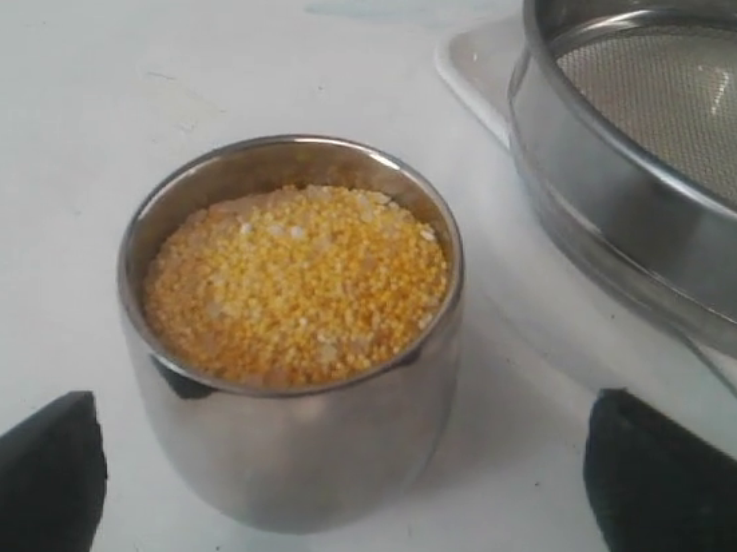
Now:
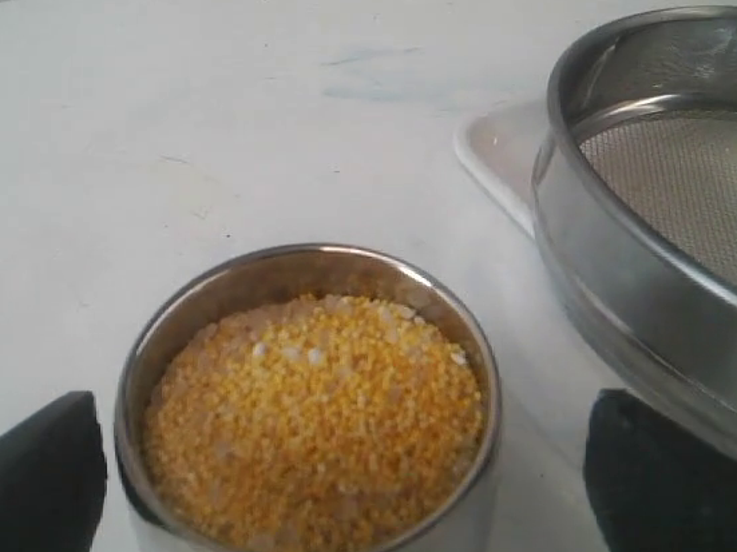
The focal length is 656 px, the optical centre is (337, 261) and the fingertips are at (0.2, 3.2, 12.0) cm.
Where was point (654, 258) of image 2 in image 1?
[622, 159]
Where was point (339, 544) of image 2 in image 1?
[319, 382]
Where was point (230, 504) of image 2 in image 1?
[223, 352]
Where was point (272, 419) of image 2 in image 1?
[259, 283]
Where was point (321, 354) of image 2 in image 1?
[302, 231]
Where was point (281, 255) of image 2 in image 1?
[263, 147]
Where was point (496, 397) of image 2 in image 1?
[459, 263]
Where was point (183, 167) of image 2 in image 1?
[169, 83]
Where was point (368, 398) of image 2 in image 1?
[345, 265]
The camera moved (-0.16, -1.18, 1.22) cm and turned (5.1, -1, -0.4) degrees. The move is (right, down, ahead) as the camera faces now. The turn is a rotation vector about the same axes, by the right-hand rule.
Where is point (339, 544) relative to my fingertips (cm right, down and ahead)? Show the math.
Match in image 1: (319, 382)
Lens distortion: small
With the camera's turn undone = (319, 382) rotated by (-5.1, 1, 0.4) degrees = (329, 443)
Parallax in y = 443 - 544 = -101 px
Pixels from centre = 443 - 261 = 182 px
Depth = (focal length · move down - pixels from centre · move ahead) / parallax = (656 · (-1.18) - 182 · 1.22) / (-101) = (-774.08 - 222.04) / (-101) = -996.12 / (-101) = 9.9 cm
Right of the camera = (x - centre x) · depth / focal length = (339 - 337) · 9.9 / 656 = 0.0 cm
Down from the camera = (y - centre y) · depth / focal length = (544 - 261) · 9.9 / 656 = 4.3 cm
Offset = (right, down, depth) - fingertips = (0.0, 4.3, 9.9) - (0.2, 3.2, 12.0) = (-0.2, 1.1, -2.1) cm
If I closed now, would that point be between the fingertips? yes
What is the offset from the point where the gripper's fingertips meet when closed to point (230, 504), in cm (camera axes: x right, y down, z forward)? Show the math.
Match in image 1: (223, 352)
Lens distortion: small
With the camera's turn undone = (223, 352) rotated by (-5.1, 1, 0.4) degrees = (232, 411)
Parallax in y = 411 - 504 = -93 px
Pixels from centre = 411 - 261 = 150 px
Depth = (focal length · move down - pixels from centre · move ahead) / parallax = (656 · (-1.18) - 150 · 1.22) / (-93) = (-774.08 - 183) / (-93) = -957.08 / (-93) = 10.3 cm
Right of the camera = (x - centre x) · depth / focal length = (230 - 337) · 10.3 / 656 = -1.7 cm
Down from the camera = (y - centre y) · depth / focal length = (504 - 261) · 10.3 / 656 = 3.8 cm
Offset = (right, down, depth) - fingertips = (-1.7, 3.8, 10.3) - (0.2, 3.2, 12.0) = (-1.9, 0.6, -1.7) cm
If I closed now, would that point be between the fingertips? yes
